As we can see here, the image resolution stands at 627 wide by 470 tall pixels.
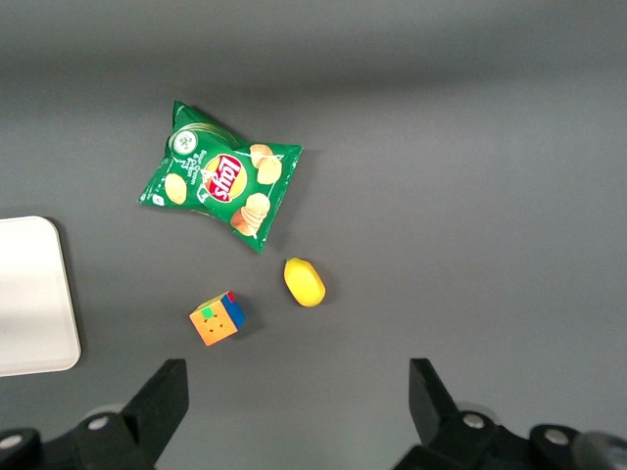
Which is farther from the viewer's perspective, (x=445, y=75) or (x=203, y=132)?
(x=445, y=75)

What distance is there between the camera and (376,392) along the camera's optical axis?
629 mm

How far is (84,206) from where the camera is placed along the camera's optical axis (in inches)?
22.66

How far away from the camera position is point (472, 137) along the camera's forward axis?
565mm

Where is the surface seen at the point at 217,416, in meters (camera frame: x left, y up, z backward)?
(0.164, -0.300, -0.633)

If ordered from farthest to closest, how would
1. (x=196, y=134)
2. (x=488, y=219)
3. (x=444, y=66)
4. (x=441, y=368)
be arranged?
1. (x=441, y=368)
2. (x=488, y=219)
3. (x=444, y=66)
4. (x=196, y=134)

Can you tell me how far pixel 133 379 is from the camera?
63.3 cm

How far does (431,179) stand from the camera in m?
0.573

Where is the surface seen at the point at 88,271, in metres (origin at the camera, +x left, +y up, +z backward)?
(0.350, -0.060, -0.592)

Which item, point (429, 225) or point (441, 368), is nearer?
point (429, 225)

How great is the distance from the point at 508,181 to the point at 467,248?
0.374 feet

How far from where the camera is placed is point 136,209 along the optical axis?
576mm

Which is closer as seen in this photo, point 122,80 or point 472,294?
point 122,80

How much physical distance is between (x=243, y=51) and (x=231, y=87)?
0.167 feet

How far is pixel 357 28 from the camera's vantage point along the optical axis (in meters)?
0.535

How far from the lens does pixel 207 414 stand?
2.076ft

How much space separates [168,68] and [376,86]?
292mm

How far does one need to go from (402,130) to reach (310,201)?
0.552ft

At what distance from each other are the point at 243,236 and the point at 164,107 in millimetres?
217

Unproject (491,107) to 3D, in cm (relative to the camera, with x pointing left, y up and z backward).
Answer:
(-24.5, 17.9, -55.8)

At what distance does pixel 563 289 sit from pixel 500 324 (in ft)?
0.363

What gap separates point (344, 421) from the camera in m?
0.638

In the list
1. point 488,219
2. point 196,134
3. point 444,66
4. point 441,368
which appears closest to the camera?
point 196,134
